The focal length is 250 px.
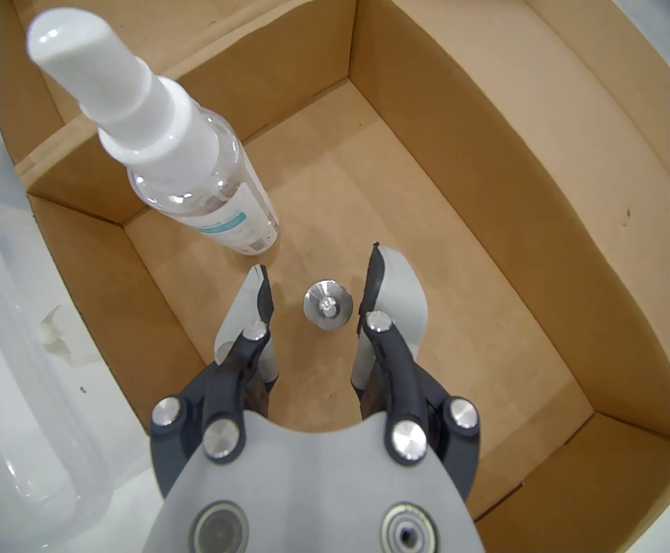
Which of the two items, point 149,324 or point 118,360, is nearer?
point 118,360

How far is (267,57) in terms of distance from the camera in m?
0.136

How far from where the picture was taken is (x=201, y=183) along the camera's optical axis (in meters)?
0.077

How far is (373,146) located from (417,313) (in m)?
0.135

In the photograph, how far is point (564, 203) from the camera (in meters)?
0.113

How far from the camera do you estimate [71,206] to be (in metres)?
0.137

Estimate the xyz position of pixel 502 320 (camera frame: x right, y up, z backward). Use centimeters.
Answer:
(12.2, -3.8, -16.8)

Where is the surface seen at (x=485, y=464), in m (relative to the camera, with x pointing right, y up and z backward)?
(0.106, -0.133, -0.157)

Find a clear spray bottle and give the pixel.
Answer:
(203, 173)

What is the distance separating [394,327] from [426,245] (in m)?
0.102

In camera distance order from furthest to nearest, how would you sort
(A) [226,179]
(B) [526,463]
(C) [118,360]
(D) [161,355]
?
1. (B) [526,463]
2. (D) [161,355]
3. (C) [118,360]
4. (A) [226,179]

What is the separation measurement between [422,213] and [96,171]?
0.200 meters

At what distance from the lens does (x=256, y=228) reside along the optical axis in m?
0.125

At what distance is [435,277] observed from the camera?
6.72 inches

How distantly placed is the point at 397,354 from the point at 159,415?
70 mm

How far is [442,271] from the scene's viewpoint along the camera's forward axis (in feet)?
0.562

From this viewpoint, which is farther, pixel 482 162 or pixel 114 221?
pixel 114 221

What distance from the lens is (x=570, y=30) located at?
0.632 ft
